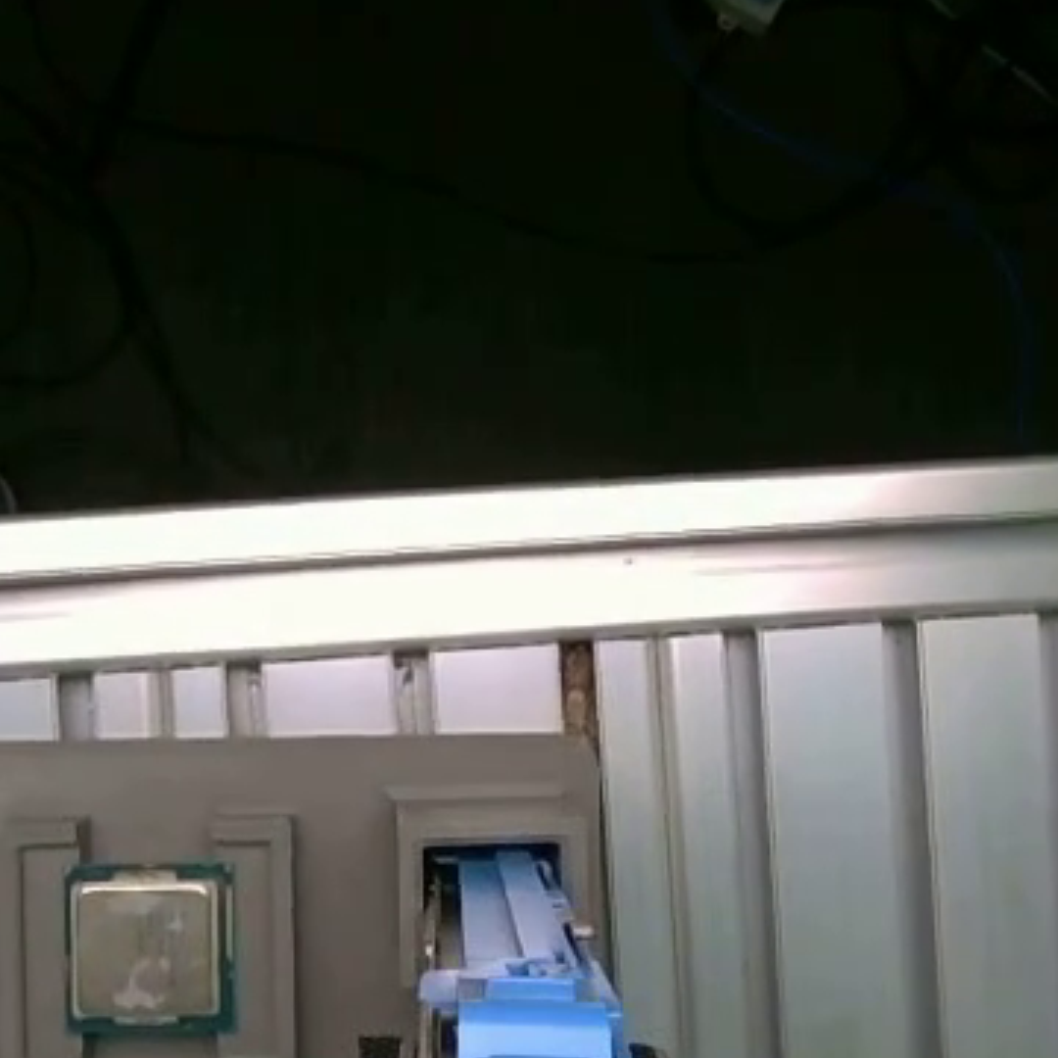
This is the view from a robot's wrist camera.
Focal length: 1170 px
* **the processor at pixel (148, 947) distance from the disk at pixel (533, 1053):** 15.3 cm.
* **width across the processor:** 3.7 cm.
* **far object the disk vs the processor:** The processor.
